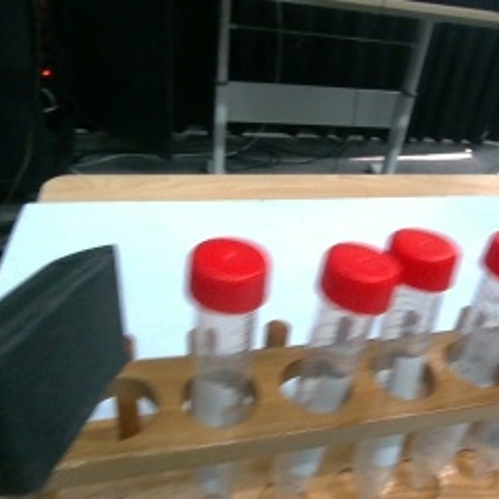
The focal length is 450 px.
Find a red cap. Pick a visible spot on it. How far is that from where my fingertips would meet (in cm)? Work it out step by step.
Where the fingertips would meet: pixel (327, 280), depth ~ 11.4 cm
Red cap: pixel (360, 273), depth ~ 11.5 cm
Ahead = object depth - fingertip depth = 11.5 - 11.4 = 0.1 cm
Right of the fingertips ~ 0.9 cm
Down from the fingertips ~ -0.2 cm
Total distance = sqrt(ahead**2 + right**2 + down**2) = sqrt(0.1**2 + 0.9**2 + (-0.2)**2) = 0.9 cm
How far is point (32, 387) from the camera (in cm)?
6.0
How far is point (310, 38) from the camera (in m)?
1.97
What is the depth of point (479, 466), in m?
0.20
